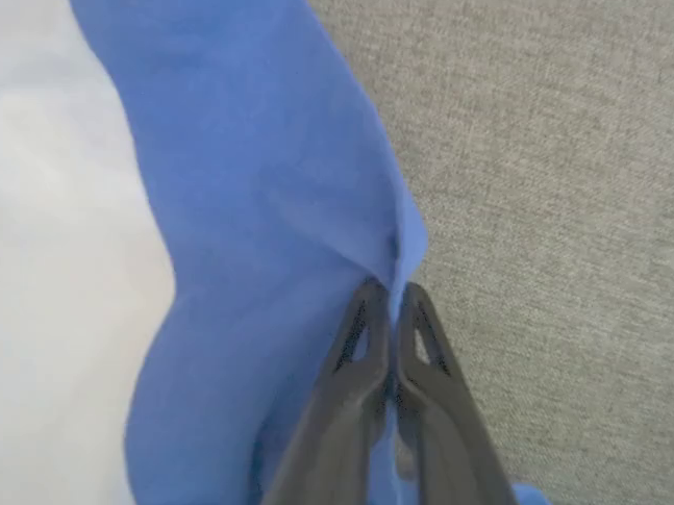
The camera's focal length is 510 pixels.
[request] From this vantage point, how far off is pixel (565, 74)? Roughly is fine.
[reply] 12cm
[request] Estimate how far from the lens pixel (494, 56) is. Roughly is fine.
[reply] 12cm
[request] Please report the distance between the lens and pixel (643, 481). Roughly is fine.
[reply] 12cm
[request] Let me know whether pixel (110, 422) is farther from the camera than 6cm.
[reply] Yes
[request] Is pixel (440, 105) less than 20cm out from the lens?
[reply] Yes
